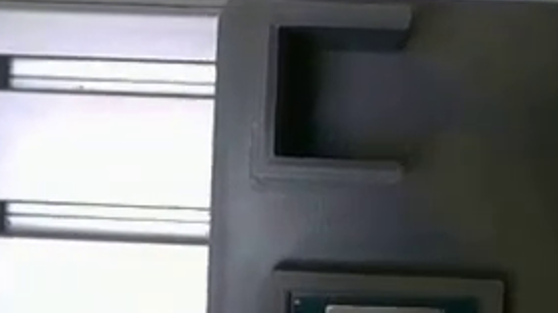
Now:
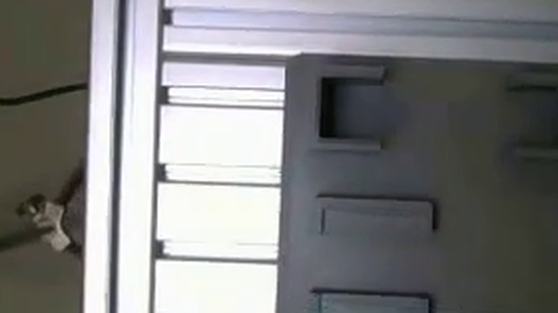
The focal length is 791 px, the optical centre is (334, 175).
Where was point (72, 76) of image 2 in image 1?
hidden
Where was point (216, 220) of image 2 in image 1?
[90, 303]
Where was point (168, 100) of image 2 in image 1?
[0, 76]
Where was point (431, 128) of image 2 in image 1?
[491, 132]
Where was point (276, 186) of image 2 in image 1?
[200, 241]
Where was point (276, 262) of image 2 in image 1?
out of view
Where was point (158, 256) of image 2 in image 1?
out of view
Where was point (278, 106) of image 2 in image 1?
[203, 92]
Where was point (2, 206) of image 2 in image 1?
out of view
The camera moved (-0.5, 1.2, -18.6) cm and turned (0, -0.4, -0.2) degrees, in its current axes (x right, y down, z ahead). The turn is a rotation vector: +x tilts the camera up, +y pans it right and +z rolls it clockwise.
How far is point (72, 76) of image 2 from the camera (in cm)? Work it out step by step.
In image 1: hidden, so can't triangulate
Depth by eye: about 123.2 cm
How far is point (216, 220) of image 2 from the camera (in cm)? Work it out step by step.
In image 1: (90, 303)
Lens distortion: small
Corrected for the turn = (90, 303) rotated by (0, 0.4, 0.2) degrees = (96, 302)
Shift in x = 96 - 216 = -120 px
Pixels from centre = 96 - 334 = -238 px
Depth = (focal length * move right - pixels from centre * move ahead) / shift = (791 * (-0.5) - (-238) * (-18.6)) / (-120) = (-395.5 - 4426.8) / (-120) = -4822.3 / (-120) = 40.2 cm
